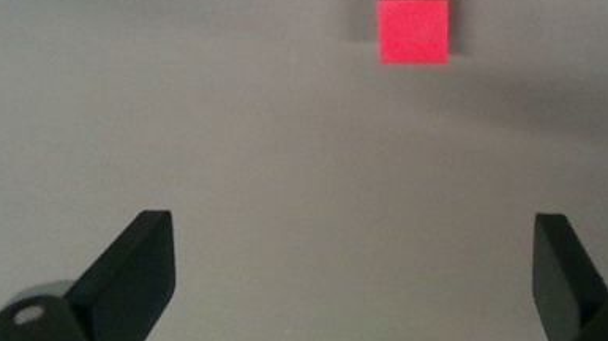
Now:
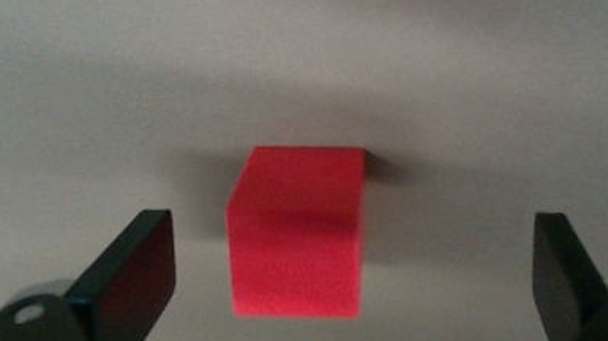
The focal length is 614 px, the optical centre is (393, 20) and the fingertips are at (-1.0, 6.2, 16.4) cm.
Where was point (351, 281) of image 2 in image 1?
[443, 43]
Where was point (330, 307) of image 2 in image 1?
[436, 60]
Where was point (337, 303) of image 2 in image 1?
[440, 58]
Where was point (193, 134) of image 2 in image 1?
out of view
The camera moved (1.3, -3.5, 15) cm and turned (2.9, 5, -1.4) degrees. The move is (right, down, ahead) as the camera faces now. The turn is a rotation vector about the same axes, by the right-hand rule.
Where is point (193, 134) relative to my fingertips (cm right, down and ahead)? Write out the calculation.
Same point in image 1: out of view, so can't triangulate
Depth ≈ 18.8 cm
Right of the camera = (x - centre x) · depth / focal length = (193 - 393) · 18.8 / 614 = -6.1 cm
Down from the camera = (y - centre y) · depth / focal length = (134 - 20) · 18.8 / 614 = 3.5 cm
Offset = (right, down, depth) - fingertips = (-6.1, 3.5, 18.8) - (-1.0, 6.2, 16.4) = (-5.1, -2.7, 2.4) cm
Between the fingers? no
